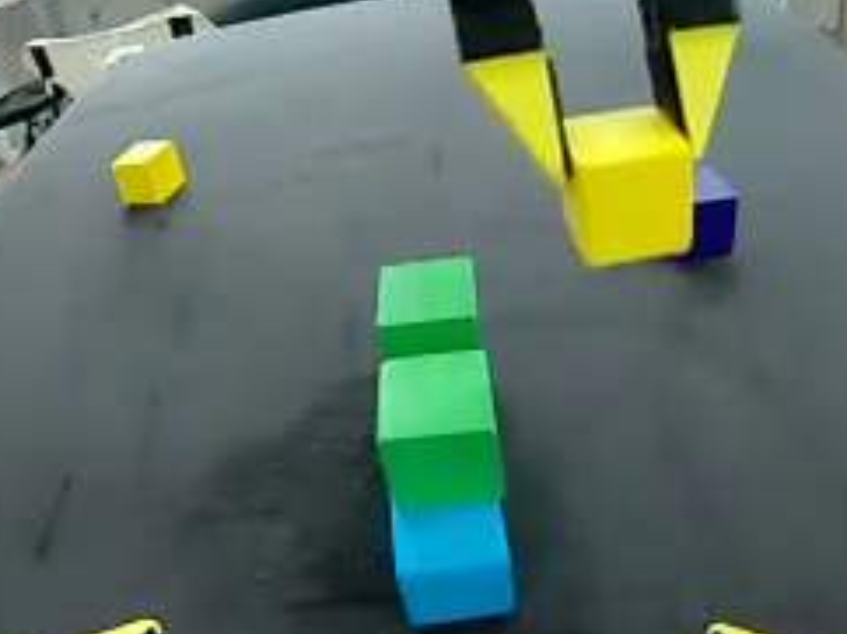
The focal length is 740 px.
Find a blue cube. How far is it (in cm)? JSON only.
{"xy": [453, 558], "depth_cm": 19.0}
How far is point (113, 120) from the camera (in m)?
0.569
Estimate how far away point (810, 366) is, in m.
0.259
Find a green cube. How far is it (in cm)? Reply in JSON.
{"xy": [439, 446], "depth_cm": 18.5}
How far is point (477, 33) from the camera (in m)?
0.170
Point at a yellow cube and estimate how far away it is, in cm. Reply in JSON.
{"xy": [624, 194], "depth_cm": 18.0}
